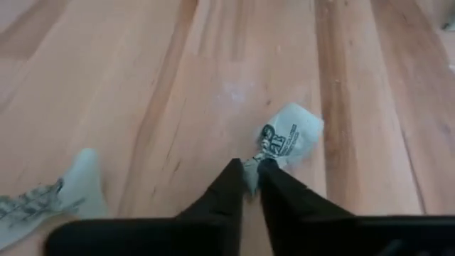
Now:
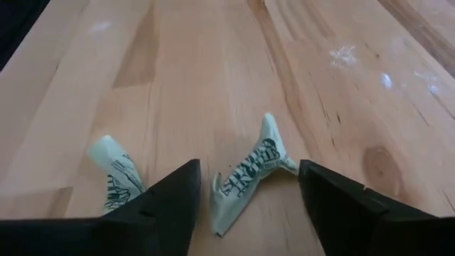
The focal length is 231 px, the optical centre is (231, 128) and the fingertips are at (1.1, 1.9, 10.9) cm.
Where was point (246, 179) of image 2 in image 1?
[18, 214]
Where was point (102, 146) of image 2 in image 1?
out of view
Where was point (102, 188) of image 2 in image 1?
out of view
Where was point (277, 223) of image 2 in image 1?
out of view
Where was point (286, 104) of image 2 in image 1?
[139, 128]
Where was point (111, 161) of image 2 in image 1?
out of view
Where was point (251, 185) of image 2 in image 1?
[31, 220]
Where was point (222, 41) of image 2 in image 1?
[125, 34]
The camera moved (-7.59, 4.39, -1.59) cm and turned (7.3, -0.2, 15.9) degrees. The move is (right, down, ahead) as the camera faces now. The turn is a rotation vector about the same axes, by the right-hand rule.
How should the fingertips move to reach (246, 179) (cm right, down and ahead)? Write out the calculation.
In image 1: (18, 214)
Lens distortion: small
Without the rotation = (18, 214) rotated by (-7.3, 0.2, -15.9) degrees = (42, 309)
Disparity in x = 42 - 246 = -204 px
Pixels from centre = 42 - 231 = -189 px
Depth = (focal length * move right - pixels from centre * move ahead) / disparity = (231 * (-7.59) - (-189) * (-1.59)) / (-204) = (-1753.29 - 300.51) / (-204) = -2053.8 / (-204) = 10.1 cm
Right of the camera = (x - centre x) * depth / focal length = (246 - 231) * 10.1 / 231 = 0.7 cm
Down from the camera = (y - centre y) * depth / focal length = (179 - 128) * 10.1 / 231 = 2.2 cm
Offset = (right, down, depth) - fingertips = (0.7, 2.2, 10.1) - (1.1, 1.9, 10.9) = (-0.4, 0.3, -0.8) cm
Is that point where the fingertips would close? yes
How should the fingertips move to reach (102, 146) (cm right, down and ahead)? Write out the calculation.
In image 1: out of view, so can't triangulate
Estimated depth ≈ 10.8 cm
Right of the camera = (x - centre x) * depth / focal length = (102 - 231) * 10.8 / 231 = -6.0 cm
Down from the camera = (y - centre y) * depth / focal length = (146 - 128) * 10.8 / 231 = 0.8 cm
Offset = (right, down, depth) - fingertips = (-6.0, 0.8, 10.8) - (1.1, 1.9, 10.9) = (-7.1, -1.1, -0.1) cm
Is that point where the fingertips would close? no
